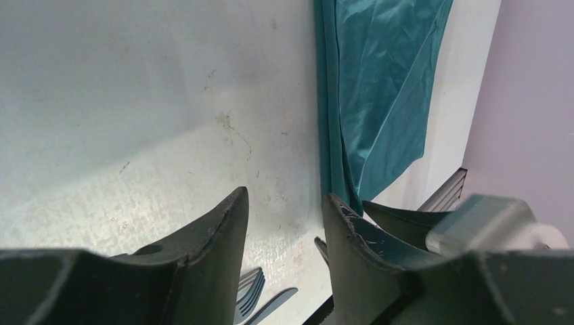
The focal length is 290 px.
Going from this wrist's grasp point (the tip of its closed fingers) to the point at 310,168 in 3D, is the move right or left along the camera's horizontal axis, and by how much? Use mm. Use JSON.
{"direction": "right", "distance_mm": 21}

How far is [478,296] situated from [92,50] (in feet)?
0.513

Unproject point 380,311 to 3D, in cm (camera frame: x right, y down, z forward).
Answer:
(1.9, 3.1, 6.0)

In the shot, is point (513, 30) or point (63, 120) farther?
point (513, 30)

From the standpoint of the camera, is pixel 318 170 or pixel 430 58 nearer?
pixel 318 170

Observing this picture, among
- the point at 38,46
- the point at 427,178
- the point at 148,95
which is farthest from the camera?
the point at 427,178

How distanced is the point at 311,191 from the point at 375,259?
0.210 m

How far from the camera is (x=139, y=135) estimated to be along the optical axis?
0.151 meters

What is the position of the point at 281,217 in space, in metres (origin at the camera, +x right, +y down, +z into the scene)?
(-0.006, 0.047, 0.255)

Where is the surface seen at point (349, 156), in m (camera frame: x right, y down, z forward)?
(0.062, -0.007, 0.294)

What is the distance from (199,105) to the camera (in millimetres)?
170

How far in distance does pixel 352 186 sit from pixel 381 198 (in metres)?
0.134

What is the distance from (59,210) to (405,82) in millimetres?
341

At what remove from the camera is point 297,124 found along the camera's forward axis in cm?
23.4

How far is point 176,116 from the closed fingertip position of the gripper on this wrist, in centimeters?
7.6

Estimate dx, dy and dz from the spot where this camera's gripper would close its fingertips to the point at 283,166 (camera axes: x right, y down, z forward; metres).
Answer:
(-0.002, -0.015, 0.088)

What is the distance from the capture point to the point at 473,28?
0.463 meters

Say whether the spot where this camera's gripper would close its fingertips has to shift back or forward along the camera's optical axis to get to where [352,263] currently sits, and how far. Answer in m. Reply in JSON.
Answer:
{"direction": "back", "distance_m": 0.067}

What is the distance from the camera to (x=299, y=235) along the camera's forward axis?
28.3 centimetres

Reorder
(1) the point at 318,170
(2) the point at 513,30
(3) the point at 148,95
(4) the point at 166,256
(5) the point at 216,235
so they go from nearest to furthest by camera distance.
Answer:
(4) the point at 166,256, (5) the point at 216,235, (3) the point at 148,95, (1) the point at 318,170, (2) the point at 513,30

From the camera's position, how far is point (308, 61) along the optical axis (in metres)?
0.222

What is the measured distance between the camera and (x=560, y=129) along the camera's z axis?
56.3 cm

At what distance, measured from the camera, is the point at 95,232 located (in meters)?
0.149

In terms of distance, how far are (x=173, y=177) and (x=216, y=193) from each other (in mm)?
34

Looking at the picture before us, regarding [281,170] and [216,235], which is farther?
[281,170]

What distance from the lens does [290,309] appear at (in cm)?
31.4

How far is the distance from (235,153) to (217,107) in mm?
35
